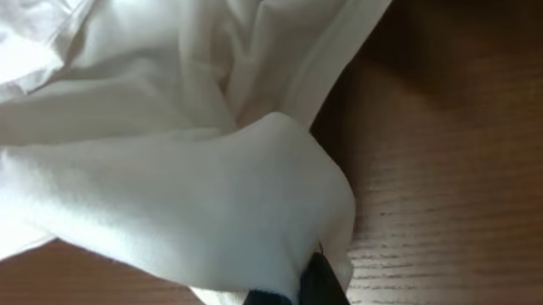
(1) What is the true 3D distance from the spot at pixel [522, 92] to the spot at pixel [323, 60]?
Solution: 8.7 cm
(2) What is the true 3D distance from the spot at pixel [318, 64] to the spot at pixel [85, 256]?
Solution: 16.7 cm
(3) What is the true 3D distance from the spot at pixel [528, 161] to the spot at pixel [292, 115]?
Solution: 10.5 cm
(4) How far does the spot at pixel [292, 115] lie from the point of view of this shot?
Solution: 21.6 cm
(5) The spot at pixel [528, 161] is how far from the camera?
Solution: 19.3 cm
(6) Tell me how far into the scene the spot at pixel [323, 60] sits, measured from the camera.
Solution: 20.9 cm
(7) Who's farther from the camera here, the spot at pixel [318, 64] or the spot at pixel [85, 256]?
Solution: the spot at pixel [85, 256]
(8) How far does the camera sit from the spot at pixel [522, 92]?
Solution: 18.8 cm
